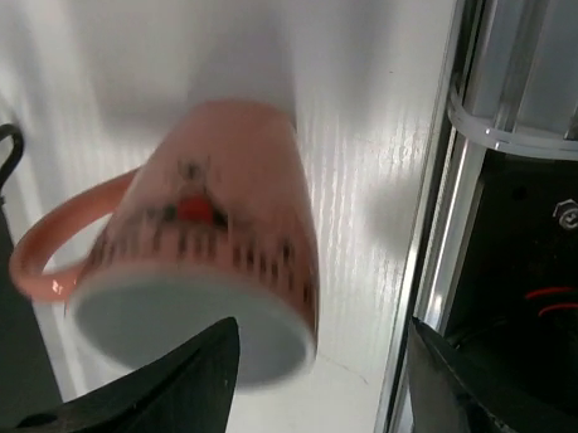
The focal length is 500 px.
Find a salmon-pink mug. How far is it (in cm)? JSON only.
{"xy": [207, 239], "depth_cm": 12.3}
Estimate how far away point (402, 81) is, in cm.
18.5
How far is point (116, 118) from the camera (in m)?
0.193
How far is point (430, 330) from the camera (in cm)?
13.5
